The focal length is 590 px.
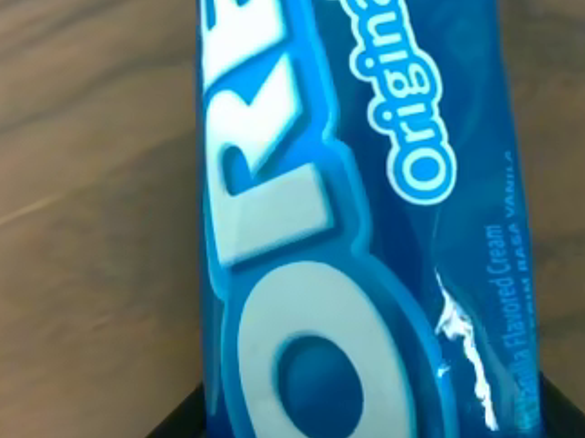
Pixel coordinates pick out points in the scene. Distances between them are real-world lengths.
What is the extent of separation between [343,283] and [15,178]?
7.2 centimetres

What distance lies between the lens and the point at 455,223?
0.218 ft

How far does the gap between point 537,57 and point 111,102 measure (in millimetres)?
78

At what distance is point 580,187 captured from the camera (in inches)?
3.83

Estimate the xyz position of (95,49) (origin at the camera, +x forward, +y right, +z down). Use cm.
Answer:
(11.2, -3.6, -3.1)

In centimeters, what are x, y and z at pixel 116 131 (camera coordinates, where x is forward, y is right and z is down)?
(11.0, -3.1, -1.6)

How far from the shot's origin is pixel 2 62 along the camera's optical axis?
11.5 cm

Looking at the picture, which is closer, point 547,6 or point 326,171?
point 326,171

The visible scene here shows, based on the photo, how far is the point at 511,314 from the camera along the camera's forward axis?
0.066 metres

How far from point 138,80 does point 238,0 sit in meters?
0.040

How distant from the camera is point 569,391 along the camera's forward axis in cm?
9.5

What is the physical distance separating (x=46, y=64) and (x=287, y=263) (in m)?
0.070

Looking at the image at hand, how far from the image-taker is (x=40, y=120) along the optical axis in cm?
11.3

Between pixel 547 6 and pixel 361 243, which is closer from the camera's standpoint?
pixel 361 243

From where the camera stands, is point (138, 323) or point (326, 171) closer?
point (326, 171)

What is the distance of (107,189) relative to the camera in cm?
10.9

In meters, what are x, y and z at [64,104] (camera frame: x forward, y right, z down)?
(0.112, -0.041, -0.021)

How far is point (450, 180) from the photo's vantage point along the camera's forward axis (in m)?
0.067

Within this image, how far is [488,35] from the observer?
0.070 metres

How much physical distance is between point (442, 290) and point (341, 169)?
18mm

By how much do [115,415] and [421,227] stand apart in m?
0.068
